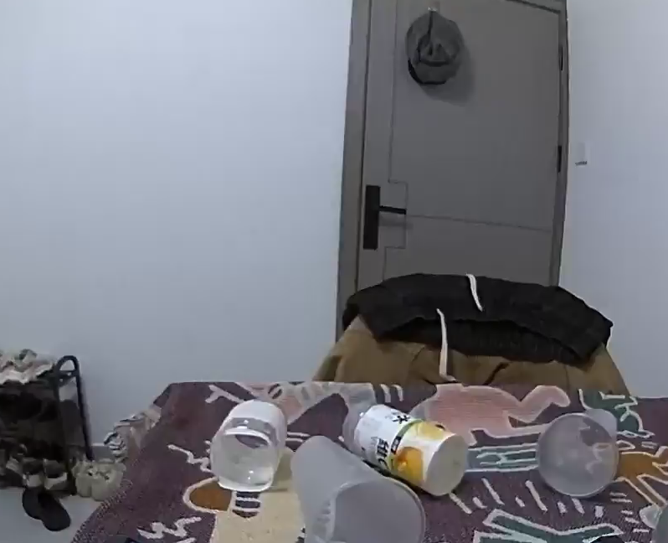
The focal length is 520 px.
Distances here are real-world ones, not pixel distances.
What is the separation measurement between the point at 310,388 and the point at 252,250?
1.257 meters

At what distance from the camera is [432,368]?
2.848 feet

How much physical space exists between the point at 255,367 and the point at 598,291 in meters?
1.274

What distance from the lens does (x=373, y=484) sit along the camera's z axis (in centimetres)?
31.2

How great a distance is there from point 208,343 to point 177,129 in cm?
80.6

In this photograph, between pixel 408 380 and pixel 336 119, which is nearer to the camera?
pixel 408 380

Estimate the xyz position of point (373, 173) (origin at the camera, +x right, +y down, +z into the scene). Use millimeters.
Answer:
(139, -360, 1847)

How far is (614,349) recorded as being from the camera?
1504 mm

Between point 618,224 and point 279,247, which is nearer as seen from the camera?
point 618,224

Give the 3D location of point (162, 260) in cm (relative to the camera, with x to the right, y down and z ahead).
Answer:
(-62.4, -6.0, 182.5)

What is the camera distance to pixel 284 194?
184.2 centimetres

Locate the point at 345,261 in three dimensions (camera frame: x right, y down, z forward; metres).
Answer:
(0.040, -0.035, 1.867)

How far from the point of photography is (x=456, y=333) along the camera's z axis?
889 millimetres

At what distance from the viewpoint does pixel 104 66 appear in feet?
5.709

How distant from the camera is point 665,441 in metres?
0.570

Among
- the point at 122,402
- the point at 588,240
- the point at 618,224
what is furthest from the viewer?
the point at 122,402

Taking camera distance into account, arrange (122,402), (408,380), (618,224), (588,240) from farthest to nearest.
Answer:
(122,402) > (588,240) > (618,224) > (408,380)

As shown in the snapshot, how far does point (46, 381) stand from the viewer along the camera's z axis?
1625 mm

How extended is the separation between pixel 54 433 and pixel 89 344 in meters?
0.366

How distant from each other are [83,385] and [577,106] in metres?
2.212

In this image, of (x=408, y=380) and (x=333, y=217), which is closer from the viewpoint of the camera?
(x=408, y=380)

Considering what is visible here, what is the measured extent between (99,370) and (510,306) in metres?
1.581

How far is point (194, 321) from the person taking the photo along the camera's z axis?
185.4 cm
